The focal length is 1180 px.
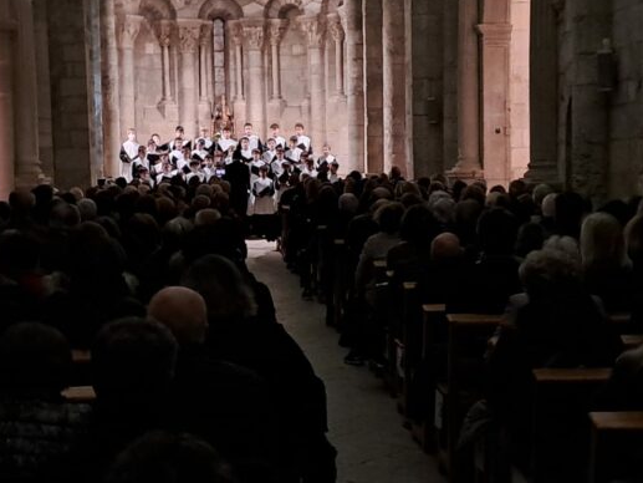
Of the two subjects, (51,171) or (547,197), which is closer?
(547,197)

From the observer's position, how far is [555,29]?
13800 millimetres

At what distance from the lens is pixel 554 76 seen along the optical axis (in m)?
13.9

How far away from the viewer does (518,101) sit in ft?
62.7

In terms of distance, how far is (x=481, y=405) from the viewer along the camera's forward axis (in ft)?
20.2

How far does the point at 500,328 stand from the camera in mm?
5950

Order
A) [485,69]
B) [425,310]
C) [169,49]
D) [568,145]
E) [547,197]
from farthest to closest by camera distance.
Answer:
[169,49] > [485,69] > [568,145] > [547,197] > [425,310]

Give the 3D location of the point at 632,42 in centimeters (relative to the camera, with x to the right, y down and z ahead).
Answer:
(318, -203, 1213)

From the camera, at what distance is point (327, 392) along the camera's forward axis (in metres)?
9.64

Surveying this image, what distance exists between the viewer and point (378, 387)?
32.2 feet

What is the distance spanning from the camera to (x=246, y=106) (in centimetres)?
3346

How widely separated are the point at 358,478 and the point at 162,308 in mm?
3127

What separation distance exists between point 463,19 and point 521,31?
1.04 meters

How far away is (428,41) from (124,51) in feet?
44.7

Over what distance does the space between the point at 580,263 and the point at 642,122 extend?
5461mm

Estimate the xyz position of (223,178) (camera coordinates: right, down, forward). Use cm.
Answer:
(-210, -134, 2525)

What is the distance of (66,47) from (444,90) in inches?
253

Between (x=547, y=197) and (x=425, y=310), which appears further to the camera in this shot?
(x=547, y=197)

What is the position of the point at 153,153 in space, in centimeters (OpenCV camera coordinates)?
(-395, -206, 2781)

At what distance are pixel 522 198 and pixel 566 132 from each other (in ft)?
6.94

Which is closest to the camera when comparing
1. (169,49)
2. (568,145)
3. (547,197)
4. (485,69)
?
(547,197)

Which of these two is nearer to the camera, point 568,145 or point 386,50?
point 568,145

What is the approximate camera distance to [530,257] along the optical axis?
576 centimetres
